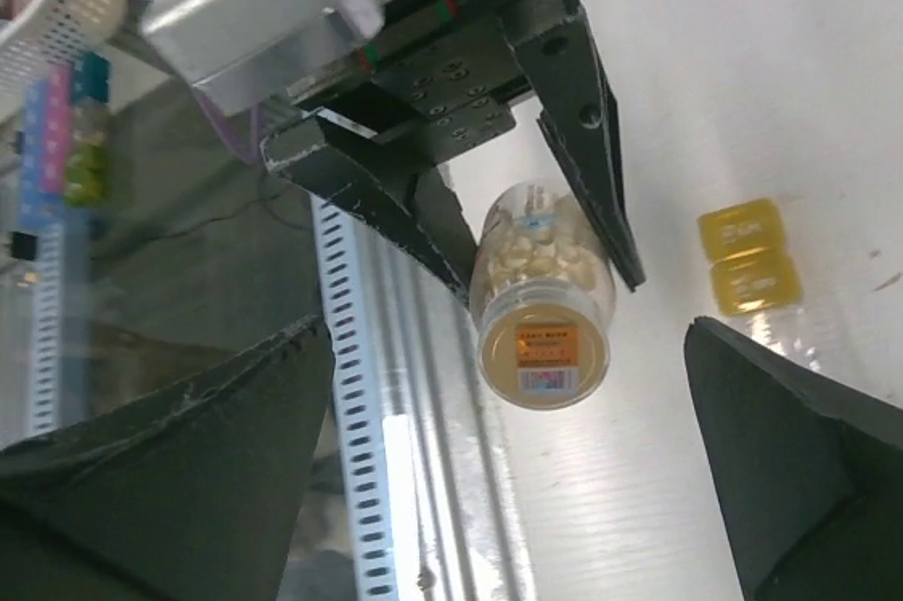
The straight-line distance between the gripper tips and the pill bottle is 4 cm.
